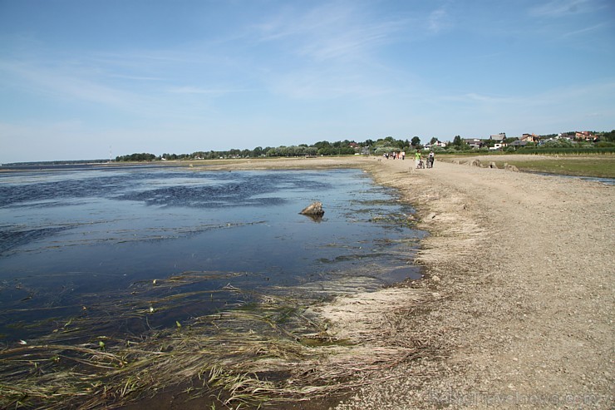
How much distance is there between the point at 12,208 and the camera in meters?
26.4

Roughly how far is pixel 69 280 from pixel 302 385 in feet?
28.8

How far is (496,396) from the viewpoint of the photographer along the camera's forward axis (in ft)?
14.5

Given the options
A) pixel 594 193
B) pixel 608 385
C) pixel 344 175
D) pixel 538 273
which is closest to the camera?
pixel 608 385

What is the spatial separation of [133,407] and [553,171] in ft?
149

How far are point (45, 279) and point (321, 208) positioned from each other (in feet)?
43.7

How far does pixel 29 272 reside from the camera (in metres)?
11.4

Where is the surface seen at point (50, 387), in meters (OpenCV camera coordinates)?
(-3.89, 2.76, 5.42)

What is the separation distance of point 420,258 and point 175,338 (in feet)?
24.5

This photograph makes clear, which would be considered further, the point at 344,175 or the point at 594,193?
the point at 344,175

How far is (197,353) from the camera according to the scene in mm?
6035

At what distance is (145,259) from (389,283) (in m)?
8.49

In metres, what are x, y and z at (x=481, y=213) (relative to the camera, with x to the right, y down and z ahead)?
(7.83, 0.37, 16.09)

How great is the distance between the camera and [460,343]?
573 centimetres

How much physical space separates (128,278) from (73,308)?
213 cm

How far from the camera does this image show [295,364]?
5598mm

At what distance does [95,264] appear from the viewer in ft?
39.7

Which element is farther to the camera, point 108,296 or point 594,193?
point 594,193

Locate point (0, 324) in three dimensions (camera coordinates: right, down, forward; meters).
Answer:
(-6.62, 2.58, 7.71)

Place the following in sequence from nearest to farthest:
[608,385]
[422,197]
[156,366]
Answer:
[608,385], [156,366], [422,197]

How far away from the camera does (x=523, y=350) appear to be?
208 inches

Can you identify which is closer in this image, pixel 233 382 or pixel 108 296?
pixel 233 382

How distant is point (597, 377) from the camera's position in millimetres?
4535
